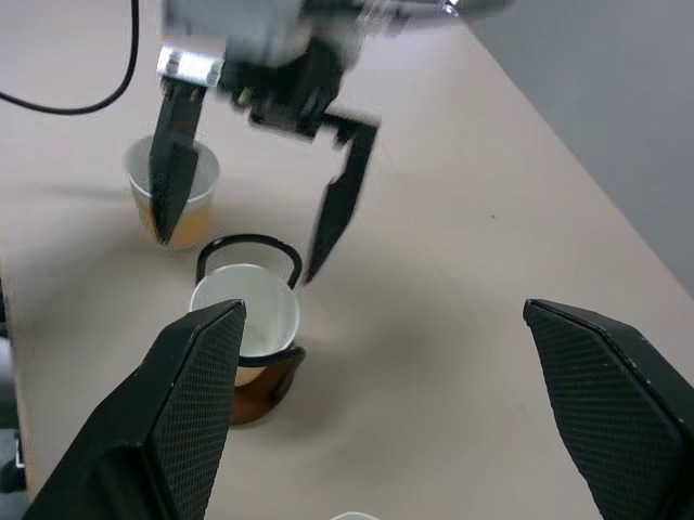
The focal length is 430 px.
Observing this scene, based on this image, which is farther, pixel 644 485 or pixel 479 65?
pixel 479 65

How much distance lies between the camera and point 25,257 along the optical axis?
35.2 cm

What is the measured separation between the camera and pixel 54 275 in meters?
0.351

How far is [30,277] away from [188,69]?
0.251 meters

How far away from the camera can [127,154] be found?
1.080ft

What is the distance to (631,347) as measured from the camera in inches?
2.85

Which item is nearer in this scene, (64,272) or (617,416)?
(617,416)

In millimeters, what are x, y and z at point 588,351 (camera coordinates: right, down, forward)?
(45, 17, 78)

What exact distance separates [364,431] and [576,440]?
11.50 inches

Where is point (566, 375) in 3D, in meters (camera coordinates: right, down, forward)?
(0.045, 0.023, 0.086)

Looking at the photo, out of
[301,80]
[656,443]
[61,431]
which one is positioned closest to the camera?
[656,443]

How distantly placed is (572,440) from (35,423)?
344 millimetres

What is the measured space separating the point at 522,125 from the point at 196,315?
0.736 metres

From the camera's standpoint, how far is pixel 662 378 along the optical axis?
0.066 meters

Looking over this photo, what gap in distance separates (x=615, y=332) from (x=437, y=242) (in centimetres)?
42.6

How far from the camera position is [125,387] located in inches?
2.58

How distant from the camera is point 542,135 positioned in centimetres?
70.9

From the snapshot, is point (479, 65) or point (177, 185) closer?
point (177, 185)

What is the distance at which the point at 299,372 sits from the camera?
362 millimetres

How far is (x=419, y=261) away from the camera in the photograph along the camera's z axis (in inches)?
18.61

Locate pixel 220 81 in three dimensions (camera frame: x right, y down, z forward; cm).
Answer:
(-5.8, -8.6, 20.5)

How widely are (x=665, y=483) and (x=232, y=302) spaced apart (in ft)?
0.277

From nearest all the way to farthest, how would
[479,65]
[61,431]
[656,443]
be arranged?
[656,443] < [61,431] < [479,65]
